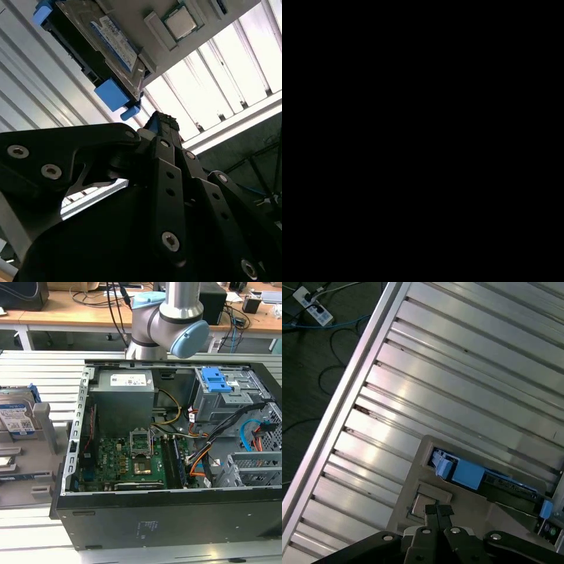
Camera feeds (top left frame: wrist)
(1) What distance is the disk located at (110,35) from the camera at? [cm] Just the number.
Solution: 24.7
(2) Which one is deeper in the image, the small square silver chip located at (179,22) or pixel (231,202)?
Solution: small square silver chip located at (179,22)
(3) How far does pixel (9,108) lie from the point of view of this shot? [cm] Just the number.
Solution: 40.5
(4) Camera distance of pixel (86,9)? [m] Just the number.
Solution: 0.229
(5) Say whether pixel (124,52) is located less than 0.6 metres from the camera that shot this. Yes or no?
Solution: yes
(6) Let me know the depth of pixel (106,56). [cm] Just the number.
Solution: 20.0
